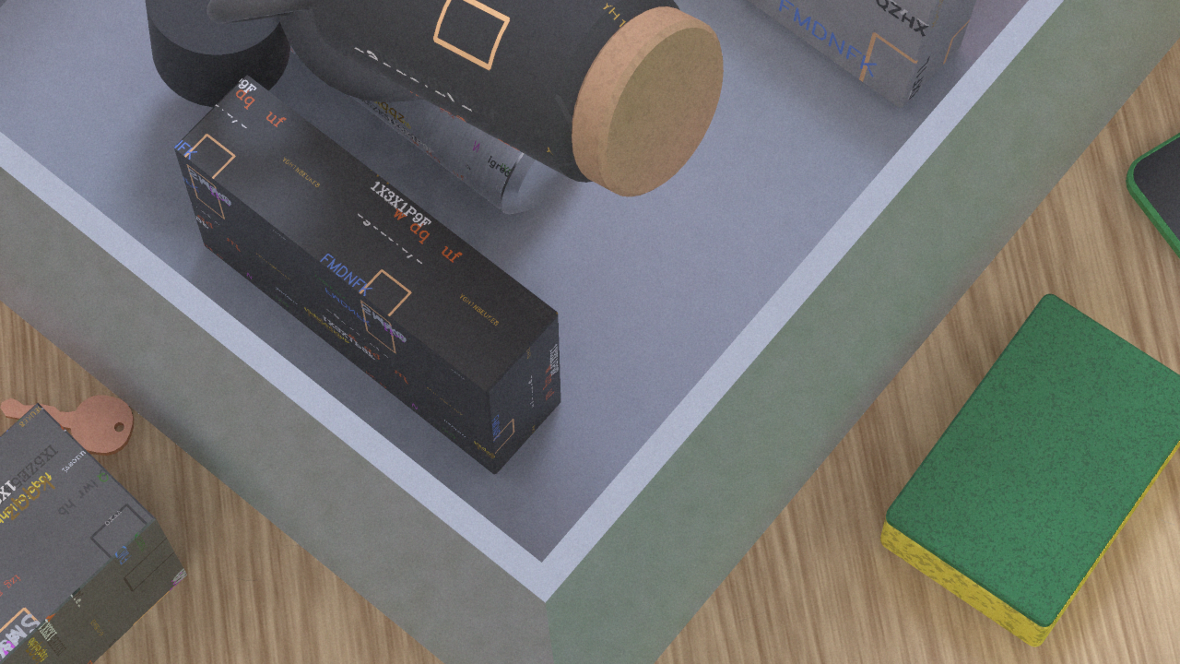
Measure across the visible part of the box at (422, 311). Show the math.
Real span ≈ 17.6 cm
Edge pixels: (191, 129), (550, 412)
Apparent span = √((550 − 191)² + (412 − 129)²) = 457 px
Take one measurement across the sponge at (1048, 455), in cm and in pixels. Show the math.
Real span ≈ 11.7 cm
Edge pixels: (953, 592), (1128, 342)
Apparent span = √((1128 − 953)² + (592 − 342)²) = 305 px
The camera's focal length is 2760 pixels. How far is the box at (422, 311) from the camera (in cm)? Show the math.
Depth = focal length × real span / apparent span = 2760 × 17.6 / 457 = 106.3 cm
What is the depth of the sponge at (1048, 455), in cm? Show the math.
Depth = focal length × real span / apparent span = 2760 × 11.7 / 305 = 105.9 cm
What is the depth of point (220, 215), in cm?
106.3
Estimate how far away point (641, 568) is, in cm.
92.0
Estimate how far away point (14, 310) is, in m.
1.109
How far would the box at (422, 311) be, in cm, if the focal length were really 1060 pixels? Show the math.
Depth = focal length × real span / apparent span = 1060 × 17.6 / 457 = 40.8 cm
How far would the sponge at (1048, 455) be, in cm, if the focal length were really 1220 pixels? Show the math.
Depth = focal length × real span / apparent span = 1220 × 11.7 / 305 = 46.8 cm
